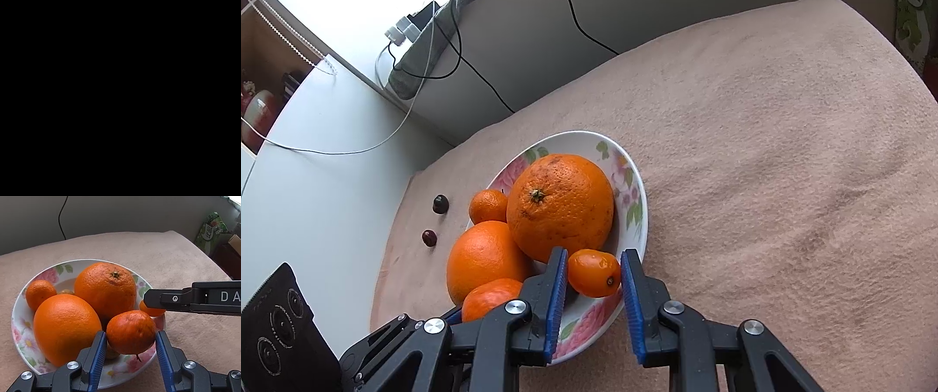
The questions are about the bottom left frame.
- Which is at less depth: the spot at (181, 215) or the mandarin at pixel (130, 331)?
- the mandarin at pixel (130, 331)
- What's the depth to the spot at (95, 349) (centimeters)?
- 9.6 cm
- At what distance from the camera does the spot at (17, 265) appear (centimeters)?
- 24.8 cm
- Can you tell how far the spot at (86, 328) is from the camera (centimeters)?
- 12.1 cm
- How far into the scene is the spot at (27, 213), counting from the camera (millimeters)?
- 336 mm
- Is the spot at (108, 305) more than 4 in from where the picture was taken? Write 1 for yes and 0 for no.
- 1
